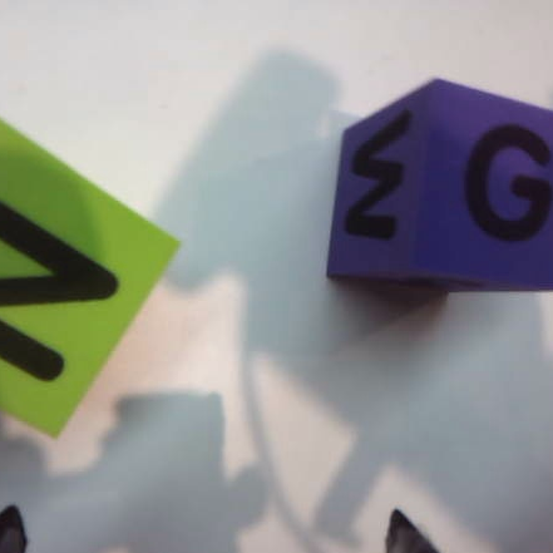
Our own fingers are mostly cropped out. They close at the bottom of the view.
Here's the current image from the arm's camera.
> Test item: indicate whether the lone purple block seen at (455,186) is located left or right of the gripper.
Right.
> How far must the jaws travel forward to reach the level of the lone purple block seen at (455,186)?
About 8.1 cm.
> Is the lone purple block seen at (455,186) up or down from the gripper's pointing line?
Up.
